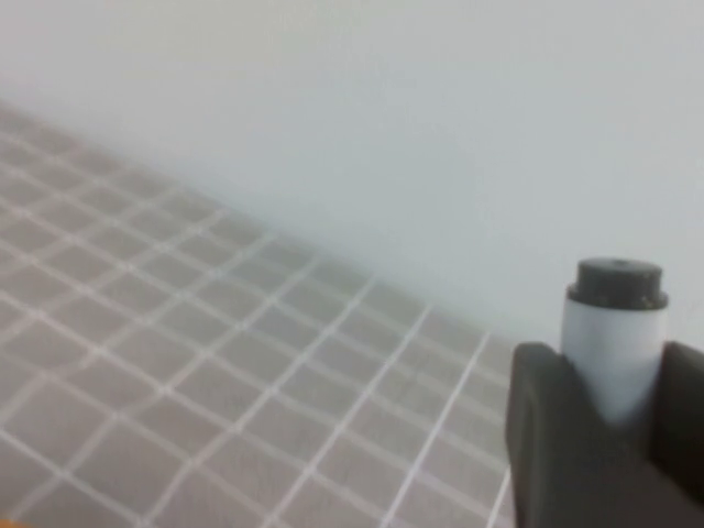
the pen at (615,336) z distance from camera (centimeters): 10
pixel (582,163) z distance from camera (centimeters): 42
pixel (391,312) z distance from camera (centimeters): 49
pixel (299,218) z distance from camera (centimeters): 53
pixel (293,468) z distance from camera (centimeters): 35
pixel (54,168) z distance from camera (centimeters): 53
